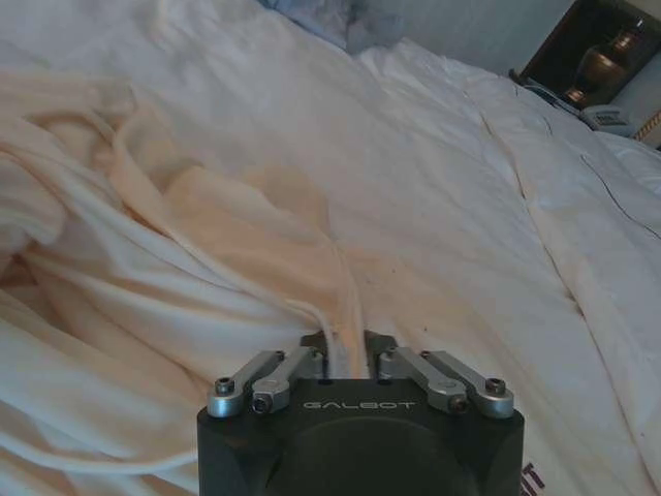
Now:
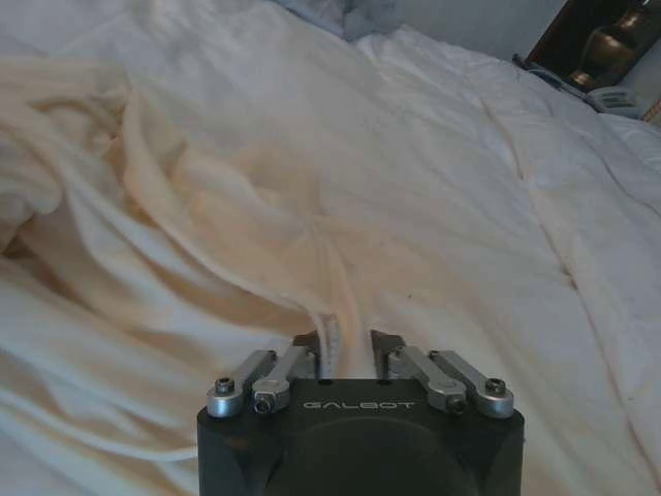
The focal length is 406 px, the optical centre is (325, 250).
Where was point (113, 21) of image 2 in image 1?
[116, 29]
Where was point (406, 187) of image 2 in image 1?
[412, 207]
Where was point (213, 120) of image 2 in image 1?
[218, 134]
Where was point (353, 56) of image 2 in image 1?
[357, 70]
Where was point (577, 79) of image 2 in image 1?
[572, 96]
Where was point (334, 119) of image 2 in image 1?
[339, 135]
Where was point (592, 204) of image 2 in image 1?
[595, 226]
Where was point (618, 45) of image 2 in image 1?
[611, 64]
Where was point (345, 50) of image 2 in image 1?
[349, 63]
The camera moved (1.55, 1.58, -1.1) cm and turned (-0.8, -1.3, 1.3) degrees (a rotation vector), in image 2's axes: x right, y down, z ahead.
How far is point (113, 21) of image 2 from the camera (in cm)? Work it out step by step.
Match in image 1: (116, 29)
Lens distortion: small
Corrected for the turn = (116, 29) rotated by (0.8, 1.3, -1.3) degrees = (121, 29)
Parallax in x = 121 - 113 = 8 px, too small to triangulate
Depth by eye ≈ 46.9 cm
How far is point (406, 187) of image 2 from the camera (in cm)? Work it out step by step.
Match in image 1: (412, 207)
Lens distortion: small
Corrected for the turn = (412, 207) rotated by (0.8, 1.3, -1.3) degrees = (421, 199)
Parallax in x = 421 - 406 = 15 px
Pixels from centre = 421 - 325 = 96 px
Depth = (focal length × move right - pixels from centre × move ahead) / parallax = (406 × 1.55 - 96 × (-1.1)) / 15 = (629.3 - (-105.6)) / 15 = 734.9 / 15 = 49.0 cm
